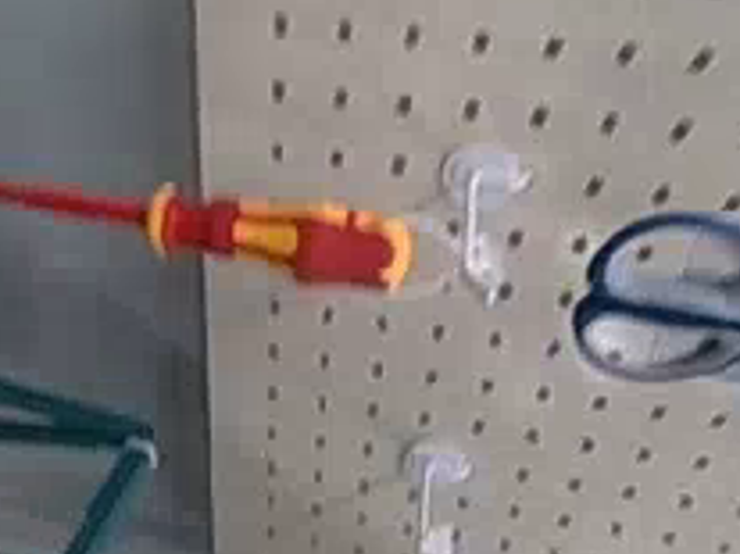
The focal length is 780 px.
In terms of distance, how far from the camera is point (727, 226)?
261 mm

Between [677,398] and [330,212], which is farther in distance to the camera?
[677,398]

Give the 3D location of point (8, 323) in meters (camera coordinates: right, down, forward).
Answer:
(-0.241, 0.031, 0.493)

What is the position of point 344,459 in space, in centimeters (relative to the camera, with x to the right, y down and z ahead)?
(-1.6, 10.8, 45.5)

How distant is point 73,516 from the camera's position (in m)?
0.579

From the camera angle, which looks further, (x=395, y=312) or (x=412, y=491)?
(x=412, y=491)

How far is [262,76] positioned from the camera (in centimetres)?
35.4

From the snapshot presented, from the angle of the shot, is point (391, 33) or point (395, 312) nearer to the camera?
point (391, 33)

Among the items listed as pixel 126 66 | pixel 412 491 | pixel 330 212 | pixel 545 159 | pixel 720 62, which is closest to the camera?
pixel 330 212

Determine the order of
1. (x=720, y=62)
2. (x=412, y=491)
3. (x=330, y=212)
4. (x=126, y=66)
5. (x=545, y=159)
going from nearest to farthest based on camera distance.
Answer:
(x=330, y=212) < (x=720, y=62) < (x=545, y=159) < (x=126, y=66) < (x=412, y=491)

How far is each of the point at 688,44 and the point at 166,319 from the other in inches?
12.38

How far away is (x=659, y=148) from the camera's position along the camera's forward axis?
345mm

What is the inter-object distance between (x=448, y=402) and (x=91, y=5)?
0.910ft

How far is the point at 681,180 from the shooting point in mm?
351

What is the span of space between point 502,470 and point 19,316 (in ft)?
1.043

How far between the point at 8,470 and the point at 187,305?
0.236 meters

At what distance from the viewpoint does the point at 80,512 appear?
575 millimetres

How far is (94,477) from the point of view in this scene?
55.2 centimetres

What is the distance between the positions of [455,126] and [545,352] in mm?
126

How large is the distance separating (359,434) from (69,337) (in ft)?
0.663

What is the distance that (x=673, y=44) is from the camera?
0.325m

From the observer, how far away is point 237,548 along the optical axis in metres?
0.508

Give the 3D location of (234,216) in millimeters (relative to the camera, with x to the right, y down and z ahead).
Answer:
(-52, -23, 293)
